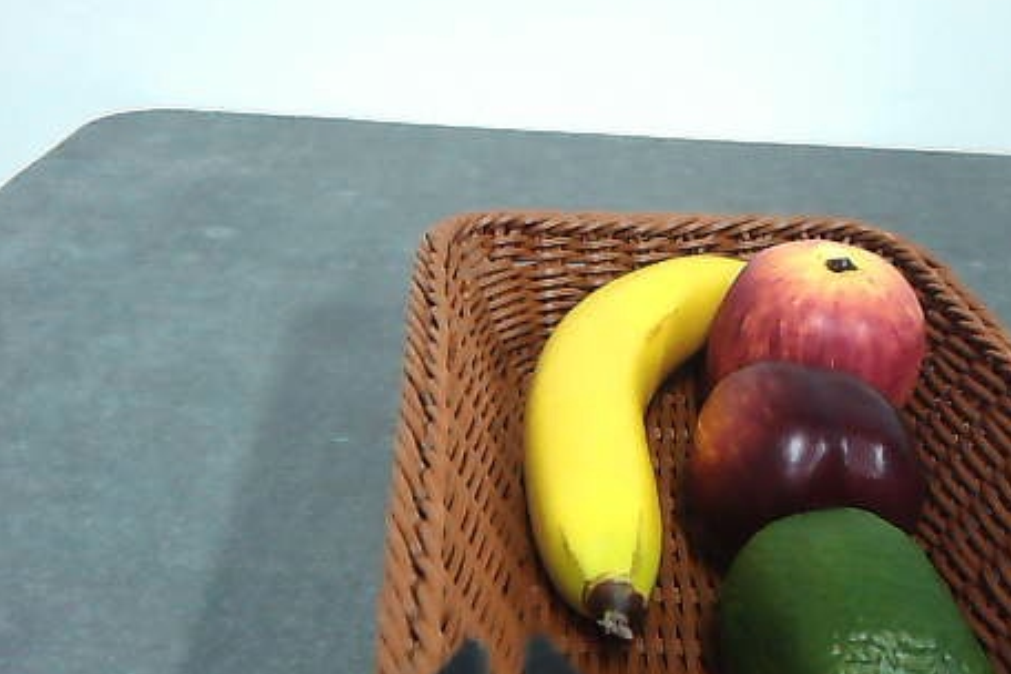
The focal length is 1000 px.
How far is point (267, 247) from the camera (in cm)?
50.9
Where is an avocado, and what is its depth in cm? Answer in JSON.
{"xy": [861, 670], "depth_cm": 20.8}
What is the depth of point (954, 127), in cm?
70.5
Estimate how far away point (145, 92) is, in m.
0.684
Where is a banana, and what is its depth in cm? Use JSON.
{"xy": [599, 429], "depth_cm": 29.6}
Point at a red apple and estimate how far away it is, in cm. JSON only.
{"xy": [817, 313], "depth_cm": 31.6}
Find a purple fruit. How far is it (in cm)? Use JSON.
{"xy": [801, 451], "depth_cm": 27.0}
